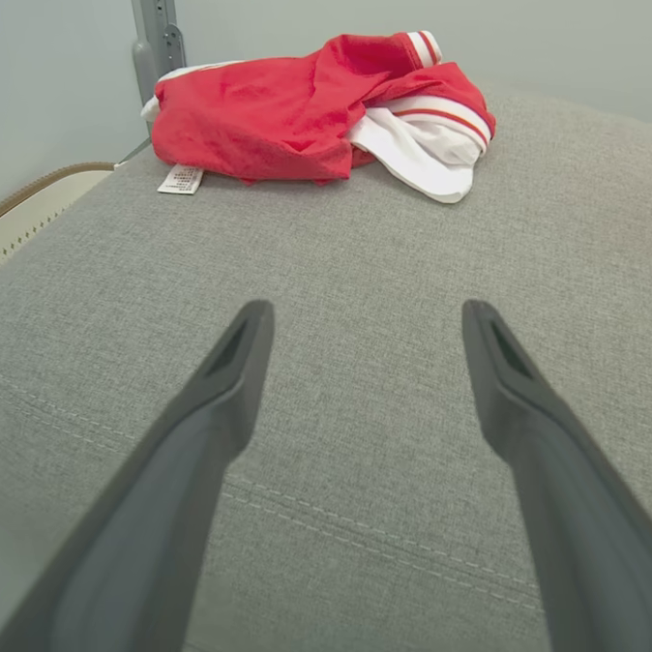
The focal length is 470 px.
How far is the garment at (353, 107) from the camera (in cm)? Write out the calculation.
Physical size ≈ 23.8 cm
Endpoints: (157, 85), (494, 123)
Size in pixels = √((494 - 157)² + (123 - 85)²) = 339 px
Distance from the camera = focal length · physical size / size in pixels = 470 · 23.8 / 339 = 33.0 cm
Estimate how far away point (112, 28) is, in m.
0.706
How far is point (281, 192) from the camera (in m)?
0.310
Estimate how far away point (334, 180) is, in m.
0.322
